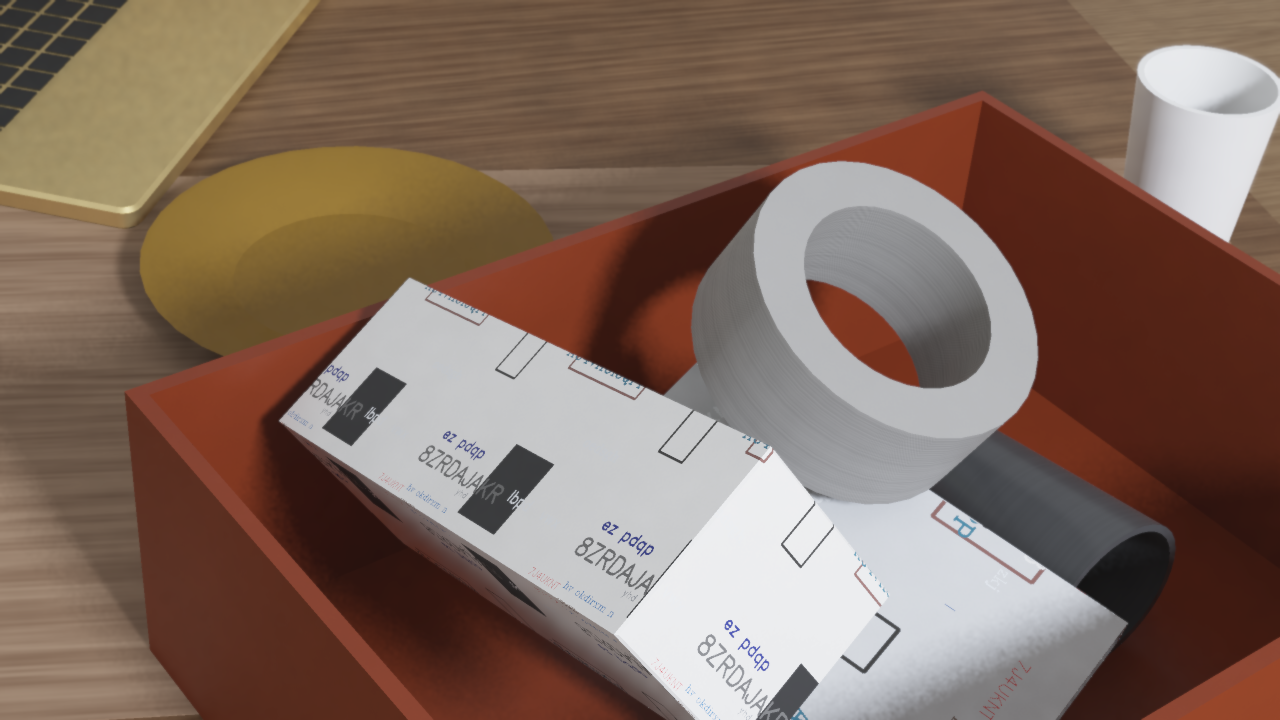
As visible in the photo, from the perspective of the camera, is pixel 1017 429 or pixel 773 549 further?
pixel 1017 429

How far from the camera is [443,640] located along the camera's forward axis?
2.586 feet

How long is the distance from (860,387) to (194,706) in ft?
0.864

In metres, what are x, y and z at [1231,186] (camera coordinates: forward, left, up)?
(0.950, -0.265, 0.078)

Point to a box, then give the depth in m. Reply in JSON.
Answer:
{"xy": [591, 509], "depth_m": 0.607}

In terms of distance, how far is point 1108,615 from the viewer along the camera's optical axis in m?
0.741

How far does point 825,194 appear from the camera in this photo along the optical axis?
0.754 m

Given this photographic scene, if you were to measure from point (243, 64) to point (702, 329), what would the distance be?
44.6cm

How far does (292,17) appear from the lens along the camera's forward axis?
45.32 inches

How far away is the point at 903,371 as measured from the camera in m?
0.943

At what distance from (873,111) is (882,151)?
0.849 feet

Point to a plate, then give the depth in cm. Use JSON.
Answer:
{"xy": [322, 239], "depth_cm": 99.4}

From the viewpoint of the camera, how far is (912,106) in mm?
1142

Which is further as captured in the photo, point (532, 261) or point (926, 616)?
point (532, 261)

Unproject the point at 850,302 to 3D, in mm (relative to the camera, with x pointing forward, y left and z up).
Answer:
(923, -92, 25)

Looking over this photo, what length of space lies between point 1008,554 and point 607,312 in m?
0.184

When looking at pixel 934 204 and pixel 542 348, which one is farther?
pixel 934 204

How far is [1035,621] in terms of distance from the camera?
737 mm

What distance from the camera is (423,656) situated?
0.781 m
